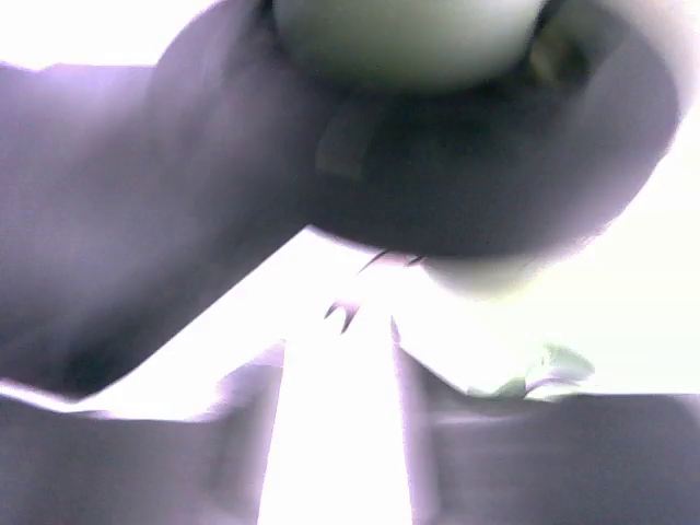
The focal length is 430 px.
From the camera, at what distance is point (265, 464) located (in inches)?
3.75

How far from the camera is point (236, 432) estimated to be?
0.07 meters

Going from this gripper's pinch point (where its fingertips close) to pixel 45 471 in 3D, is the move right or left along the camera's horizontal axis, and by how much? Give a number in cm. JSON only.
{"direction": "left", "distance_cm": 1.9}

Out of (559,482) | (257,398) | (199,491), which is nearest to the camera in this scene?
(559,482)

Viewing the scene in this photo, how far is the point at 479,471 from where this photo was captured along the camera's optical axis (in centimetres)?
4.4

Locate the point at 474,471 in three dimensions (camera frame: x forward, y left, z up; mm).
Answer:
(46, -13, -22)

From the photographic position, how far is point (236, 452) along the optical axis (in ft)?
0.24

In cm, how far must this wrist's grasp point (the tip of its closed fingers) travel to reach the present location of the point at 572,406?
11.8

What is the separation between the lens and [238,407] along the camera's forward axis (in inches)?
2.97

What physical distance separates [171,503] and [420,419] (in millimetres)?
35

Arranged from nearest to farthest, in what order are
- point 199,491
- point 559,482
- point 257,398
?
1. point 559,482
2. point 199,491
3. point 257,398

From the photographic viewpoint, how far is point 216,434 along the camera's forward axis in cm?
6.2

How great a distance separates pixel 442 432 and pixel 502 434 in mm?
10

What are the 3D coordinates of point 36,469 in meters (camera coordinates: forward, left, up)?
(0.033, 0.024, -0.016)

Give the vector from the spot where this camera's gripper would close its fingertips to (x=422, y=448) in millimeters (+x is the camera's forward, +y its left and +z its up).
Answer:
(-91, -15, -6)

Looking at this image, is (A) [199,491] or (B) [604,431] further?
(A) [199,491]

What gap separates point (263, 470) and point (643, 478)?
80 mm

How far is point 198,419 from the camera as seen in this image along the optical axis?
0.06m

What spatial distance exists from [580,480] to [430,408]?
4.1 centimetres

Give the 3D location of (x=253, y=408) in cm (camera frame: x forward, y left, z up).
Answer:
(8.3, 1.9, -2.8)

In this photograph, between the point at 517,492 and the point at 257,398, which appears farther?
the point at 257,398

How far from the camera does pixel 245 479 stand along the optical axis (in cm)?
7.8

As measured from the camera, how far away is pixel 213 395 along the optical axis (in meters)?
0.08

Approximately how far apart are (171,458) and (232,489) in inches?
1.01
